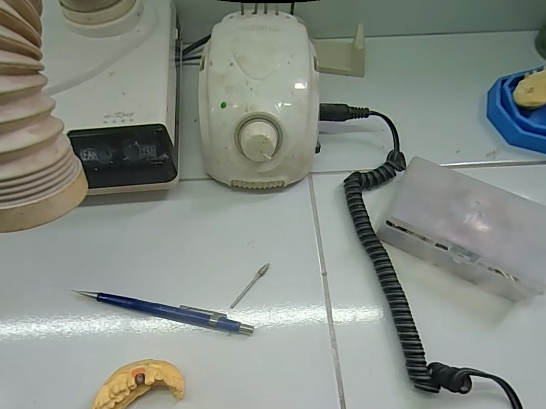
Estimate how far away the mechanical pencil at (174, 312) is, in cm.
25.2
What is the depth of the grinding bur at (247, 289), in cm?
26.2
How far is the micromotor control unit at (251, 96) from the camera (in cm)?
29.3
